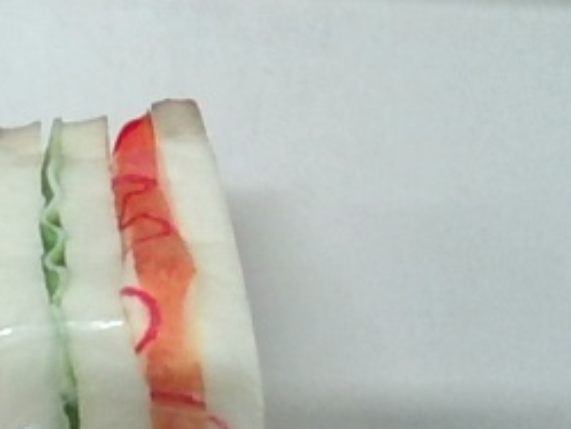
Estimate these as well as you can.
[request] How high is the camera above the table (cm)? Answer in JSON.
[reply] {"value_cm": 28.4}
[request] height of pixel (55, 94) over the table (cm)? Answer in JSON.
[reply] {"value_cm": 0.0}
